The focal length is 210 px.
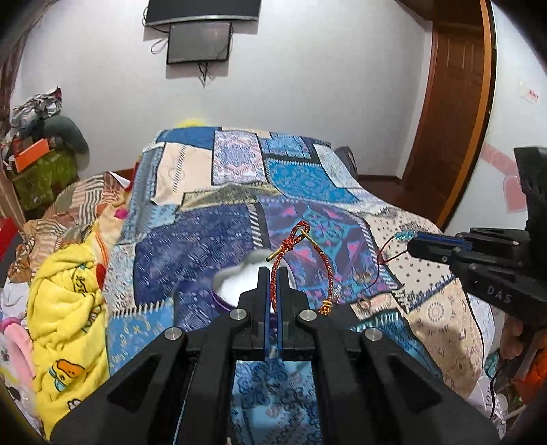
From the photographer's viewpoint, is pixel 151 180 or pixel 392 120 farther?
pixel 392 120

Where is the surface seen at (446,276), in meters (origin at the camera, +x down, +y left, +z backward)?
(0.089, -0.277, -0.246)

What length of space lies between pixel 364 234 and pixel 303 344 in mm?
335

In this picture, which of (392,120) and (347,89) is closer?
(347,89)

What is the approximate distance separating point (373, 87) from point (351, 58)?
33.4cm

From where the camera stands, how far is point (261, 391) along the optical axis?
0.149 metres

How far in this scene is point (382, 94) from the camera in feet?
4.734

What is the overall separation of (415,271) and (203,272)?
335 millimetres

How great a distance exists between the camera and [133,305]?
22.8cm

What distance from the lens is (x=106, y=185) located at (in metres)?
0.706

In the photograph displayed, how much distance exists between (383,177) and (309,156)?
168.2 centimetres

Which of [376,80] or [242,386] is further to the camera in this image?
[376,80]

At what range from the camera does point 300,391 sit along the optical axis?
15.2 centimetres

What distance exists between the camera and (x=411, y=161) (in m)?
1.820

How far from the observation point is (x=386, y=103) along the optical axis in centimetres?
150.9

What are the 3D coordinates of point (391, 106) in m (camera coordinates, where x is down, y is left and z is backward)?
(-1.065, -1.099, -1.538)

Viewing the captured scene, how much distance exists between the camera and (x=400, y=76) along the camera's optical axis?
1.346 m
